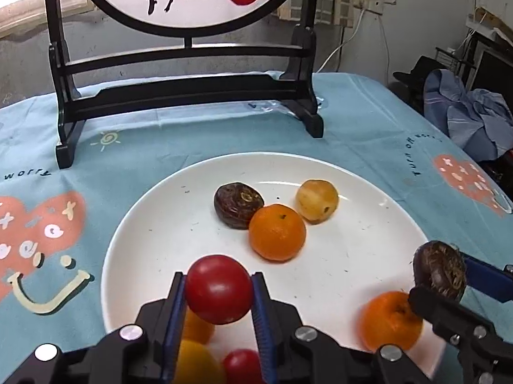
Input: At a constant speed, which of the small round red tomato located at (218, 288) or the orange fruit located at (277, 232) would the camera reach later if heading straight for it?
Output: the orange fruit
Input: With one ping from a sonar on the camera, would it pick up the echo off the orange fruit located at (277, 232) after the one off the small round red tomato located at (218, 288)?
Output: yes
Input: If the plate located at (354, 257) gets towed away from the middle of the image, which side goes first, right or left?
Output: right
